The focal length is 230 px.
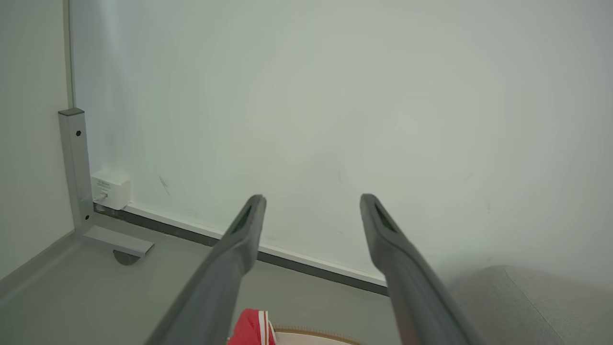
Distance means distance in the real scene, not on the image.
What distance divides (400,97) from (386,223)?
536mm

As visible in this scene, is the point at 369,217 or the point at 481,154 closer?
the point at 369,217

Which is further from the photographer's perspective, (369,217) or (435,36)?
(435,36)

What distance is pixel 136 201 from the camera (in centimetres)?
70.6

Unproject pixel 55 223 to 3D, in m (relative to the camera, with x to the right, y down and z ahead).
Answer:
(-0.568, 0.094, 0.498)

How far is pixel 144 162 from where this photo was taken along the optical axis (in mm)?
649

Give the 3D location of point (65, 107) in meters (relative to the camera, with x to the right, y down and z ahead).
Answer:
(-0.488, -0.151, 0.447)

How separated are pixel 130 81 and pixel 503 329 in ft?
3.401

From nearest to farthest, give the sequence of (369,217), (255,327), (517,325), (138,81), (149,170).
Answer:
(369,217)
(255,327)
(517,325)
(138,81)
(149,170)

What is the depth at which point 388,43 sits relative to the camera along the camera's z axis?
19.58 inches

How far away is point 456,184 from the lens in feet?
2.047

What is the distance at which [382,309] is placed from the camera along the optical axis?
29.55 inches

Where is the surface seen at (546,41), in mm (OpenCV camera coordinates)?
(521, -306, 471)

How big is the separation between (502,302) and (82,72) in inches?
45.41

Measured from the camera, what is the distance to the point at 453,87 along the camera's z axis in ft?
1.726

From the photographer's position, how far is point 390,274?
0.075 metres

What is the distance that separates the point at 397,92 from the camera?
53.8cm

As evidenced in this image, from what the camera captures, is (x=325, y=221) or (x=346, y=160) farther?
(x=325, y=221)

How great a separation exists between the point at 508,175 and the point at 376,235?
0.732 metres

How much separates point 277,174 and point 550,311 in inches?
26.73

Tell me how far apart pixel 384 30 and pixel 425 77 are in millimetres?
137

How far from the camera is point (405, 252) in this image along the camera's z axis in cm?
7.3

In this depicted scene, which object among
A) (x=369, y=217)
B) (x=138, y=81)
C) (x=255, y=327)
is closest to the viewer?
(x=369, y=217)
